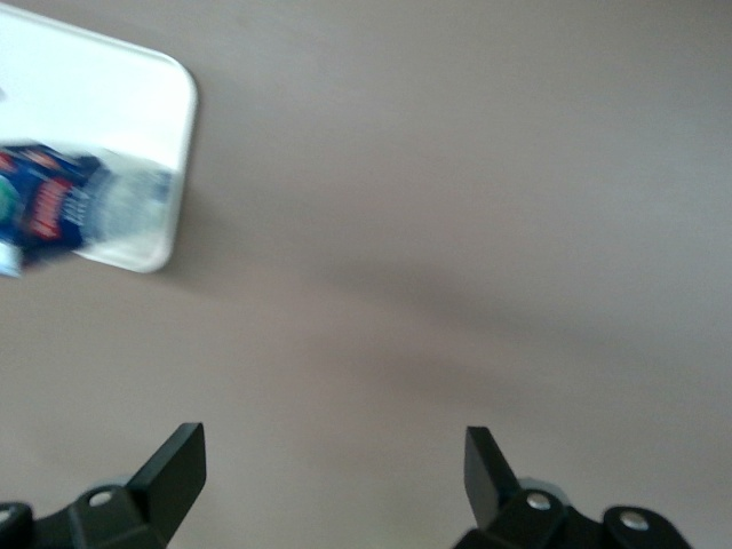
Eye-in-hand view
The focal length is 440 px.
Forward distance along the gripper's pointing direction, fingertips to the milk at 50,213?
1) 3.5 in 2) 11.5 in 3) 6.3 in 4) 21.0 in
3
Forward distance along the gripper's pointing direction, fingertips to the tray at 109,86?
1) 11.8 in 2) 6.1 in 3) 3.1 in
1
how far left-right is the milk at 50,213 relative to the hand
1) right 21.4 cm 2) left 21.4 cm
2
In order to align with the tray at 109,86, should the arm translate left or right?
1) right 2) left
2
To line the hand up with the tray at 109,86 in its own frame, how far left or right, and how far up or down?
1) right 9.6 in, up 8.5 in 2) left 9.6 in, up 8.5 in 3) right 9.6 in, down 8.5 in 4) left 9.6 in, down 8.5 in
2
